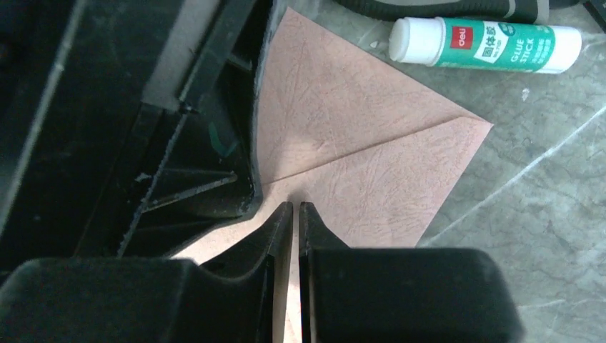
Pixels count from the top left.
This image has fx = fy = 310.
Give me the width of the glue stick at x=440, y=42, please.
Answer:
About 1.8 cm.
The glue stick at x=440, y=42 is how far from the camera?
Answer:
Roughly 12.5 cm.
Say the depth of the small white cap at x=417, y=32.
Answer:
Maybe 12.4 cm.
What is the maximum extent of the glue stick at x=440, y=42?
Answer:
7.9 cm.
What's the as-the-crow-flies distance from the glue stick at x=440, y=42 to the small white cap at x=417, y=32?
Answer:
It comes to 1.0 cm.
